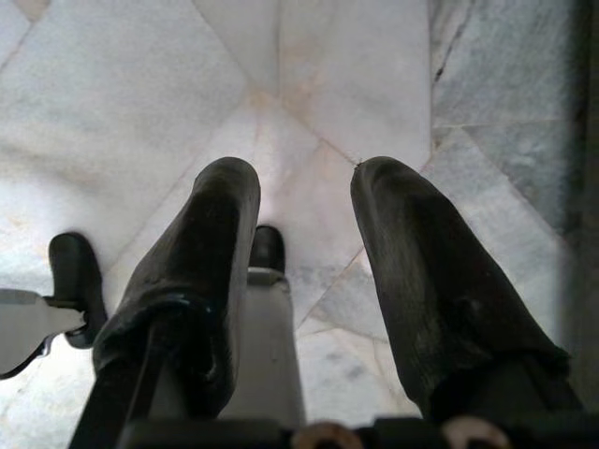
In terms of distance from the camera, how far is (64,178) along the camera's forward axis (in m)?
0.619

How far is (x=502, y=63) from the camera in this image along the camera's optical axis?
638 millimetres

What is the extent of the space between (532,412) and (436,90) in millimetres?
652

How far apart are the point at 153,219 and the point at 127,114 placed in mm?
176

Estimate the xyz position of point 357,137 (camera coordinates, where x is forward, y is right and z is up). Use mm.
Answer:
(633, 101, 139)

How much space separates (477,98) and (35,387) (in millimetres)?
907

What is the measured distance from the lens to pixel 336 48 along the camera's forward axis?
0.622 meters

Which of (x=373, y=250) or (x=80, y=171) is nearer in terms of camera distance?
(x=373, y=250)

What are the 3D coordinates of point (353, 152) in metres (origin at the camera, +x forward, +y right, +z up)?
(0.634, 0.093, 0.114)

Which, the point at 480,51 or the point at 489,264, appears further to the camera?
the point at 480,51

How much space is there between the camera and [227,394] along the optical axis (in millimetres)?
84

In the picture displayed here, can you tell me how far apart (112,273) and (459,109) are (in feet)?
2.128

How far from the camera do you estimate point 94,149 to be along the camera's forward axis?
0.618m

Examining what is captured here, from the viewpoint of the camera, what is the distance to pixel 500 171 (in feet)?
2.137

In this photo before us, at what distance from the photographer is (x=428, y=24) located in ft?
2.056

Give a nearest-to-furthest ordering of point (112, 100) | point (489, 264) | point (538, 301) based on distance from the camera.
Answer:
point (489, 264) < point (112, 100) < point (538, 301)

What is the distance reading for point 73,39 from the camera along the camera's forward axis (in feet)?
1.989

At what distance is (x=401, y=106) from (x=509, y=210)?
0.880 ft

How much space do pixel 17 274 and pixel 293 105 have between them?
21.28 inches

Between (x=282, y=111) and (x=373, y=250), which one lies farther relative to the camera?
(x=282, y=111)

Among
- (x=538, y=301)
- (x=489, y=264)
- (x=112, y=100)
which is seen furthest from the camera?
(x=538, y=301)

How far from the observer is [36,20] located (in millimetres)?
603

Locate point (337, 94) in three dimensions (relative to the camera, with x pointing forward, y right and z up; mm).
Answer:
(626, 65, 209)
